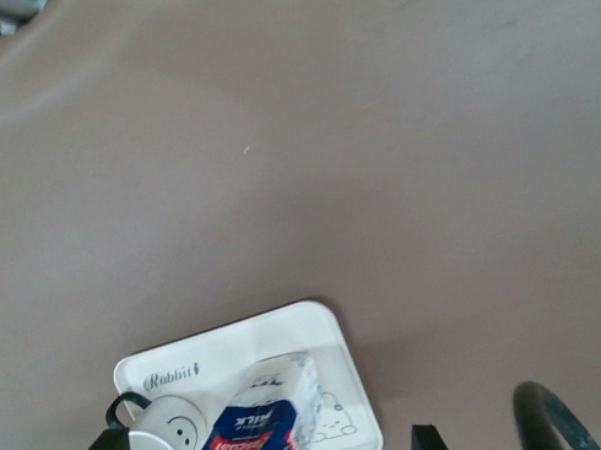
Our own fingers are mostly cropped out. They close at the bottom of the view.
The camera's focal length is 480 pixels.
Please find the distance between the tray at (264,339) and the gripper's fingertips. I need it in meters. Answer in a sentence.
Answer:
From the fingertips, the distance to the tray at (264,339) comes to 0.404m.
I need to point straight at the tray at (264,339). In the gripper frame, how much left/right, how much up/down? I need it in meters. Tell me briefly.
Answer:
The gripper should go 0.030m to the left and 0.079m down.
